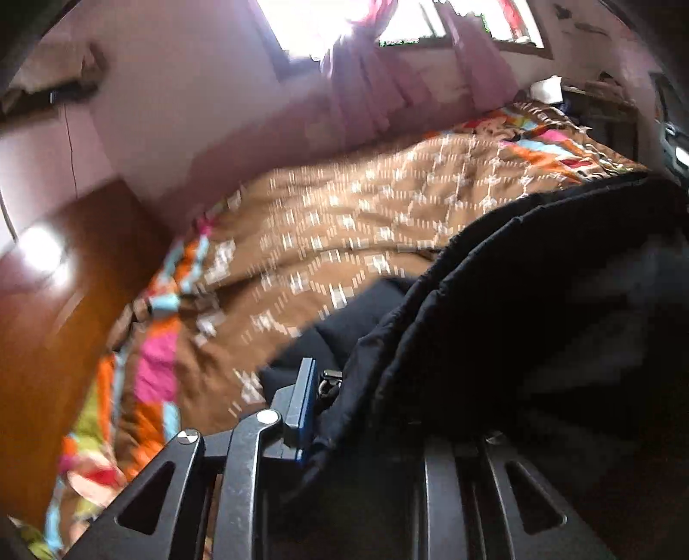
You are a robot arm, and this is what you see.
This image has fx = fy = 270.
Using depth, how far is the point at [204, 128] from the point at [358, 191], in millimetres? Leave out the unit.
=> 924
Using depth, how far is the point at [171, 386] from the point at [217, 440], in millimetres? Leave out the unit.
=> 417
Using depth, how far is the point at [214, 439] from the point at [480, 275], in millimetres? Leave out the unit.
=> 103
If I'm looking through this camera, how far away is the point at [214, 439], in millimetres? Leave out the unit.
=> 68
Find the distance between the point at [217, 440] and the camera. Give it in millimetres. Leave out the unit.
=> 68
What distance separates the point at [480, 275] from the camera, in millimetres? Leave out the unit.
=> 83
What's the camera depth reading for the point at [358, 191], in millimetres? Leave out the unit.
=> 534
